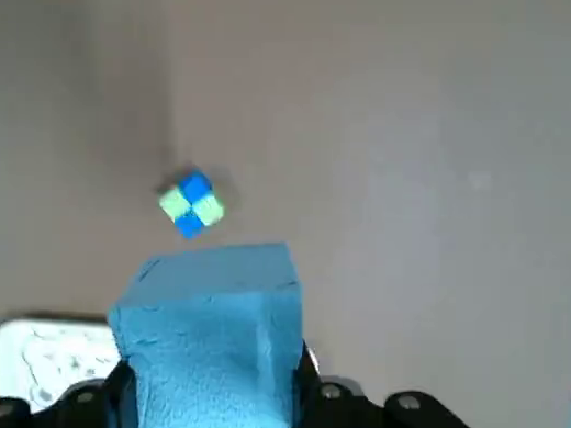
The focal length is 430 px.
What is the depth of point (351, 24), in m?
0.320
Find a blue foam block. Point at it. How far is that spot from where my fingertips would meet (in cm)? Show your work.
Where the fingertips would meet: at (223, 349), depth ≈ 15.6 cm
Blue foam block: at (204, 322), depth ≈ 12.4 cm
Ahead = object depth - fingertip depth = 12.4 - 15.6 = -3.2 cm
Right of the fingertips ≈ -0.4 cm
Down from the fingertips ≈ -1.9 cm
Straight-line distance = sqrt(ahead^2 + right^2 + down^2) = sqrt((-3.2)^2 + (-0.4)^2 + (-1.9)^2) = 3.7 cm
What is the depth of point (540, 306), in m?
0.373
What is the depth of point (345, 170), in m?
0.349
